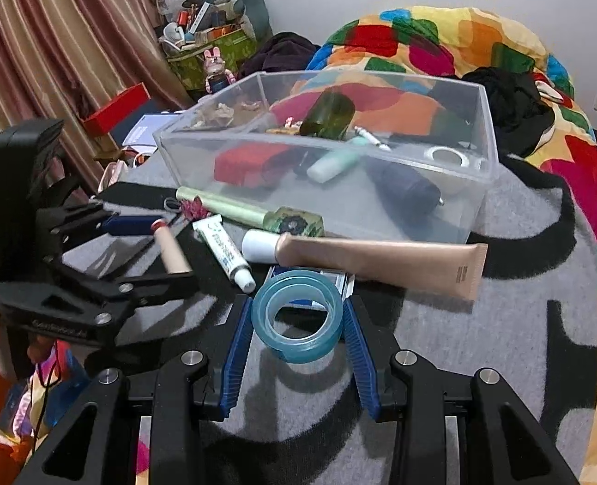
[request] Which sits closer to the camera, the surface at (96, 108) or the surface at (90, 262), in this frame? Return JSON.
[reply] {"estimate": "surface at (90, 262)"}
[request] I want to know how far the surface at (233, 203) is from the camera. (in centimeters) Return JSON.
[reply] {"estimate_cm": 22.0}
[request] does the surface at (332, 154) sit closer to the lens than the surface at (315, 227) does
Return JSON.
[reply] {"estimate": true}
